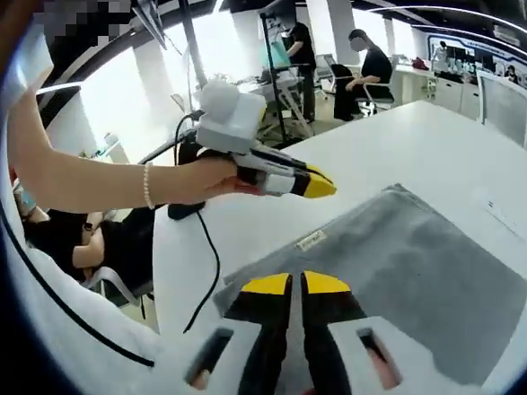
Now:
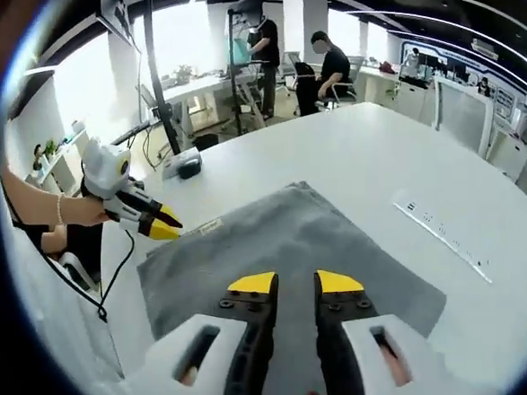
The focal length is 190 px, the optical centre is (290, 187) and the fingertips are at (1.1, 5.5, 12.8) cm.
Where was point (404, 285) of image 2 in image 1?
[499, 279]
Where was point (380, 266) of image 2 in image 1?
[479, 263]
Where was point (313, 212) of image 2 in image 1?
[421, 215]
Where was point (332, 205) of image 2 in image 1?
[430, 206]
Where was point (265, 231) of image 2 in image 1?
[375, 239]
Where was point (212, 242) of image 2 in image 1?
[316, 259]
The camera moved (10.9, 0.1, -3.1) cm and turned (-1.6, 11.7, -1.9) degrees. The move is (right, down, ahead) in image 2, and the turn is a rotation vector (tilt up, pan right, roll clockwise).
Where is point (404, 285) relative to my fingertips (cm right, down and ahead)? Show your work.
Match in image 1: (499, 279)
Lens distortion: too large to triangulate
Depth: about 20.8 cm
Right of the camera: about 16.2 cm
Down from the camera: about 13.9 cm
Offset = (right, down, depth) - fingertips = (16.2, 13.9, 20.8) - (1.1, 5.5, 12.8) = (15.1, 8.4, 8.0) cm
Between the fingers? no
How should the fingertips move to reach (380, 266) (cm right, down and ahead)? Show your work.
Match in image 1: (479, 263)
Lens distortion: too large to triangulate
Depth: about 23.8 cm
Right of the camera: about 13.1 cm
Down from the camera: about 11.4 cm
Offset = (right, down, depth) - fingertips = (13.1, 11.4, 23.8) - (1.1, 5.5, 12.8) = (12.0, 5.9, 11.0) cm
Between the fingers? no
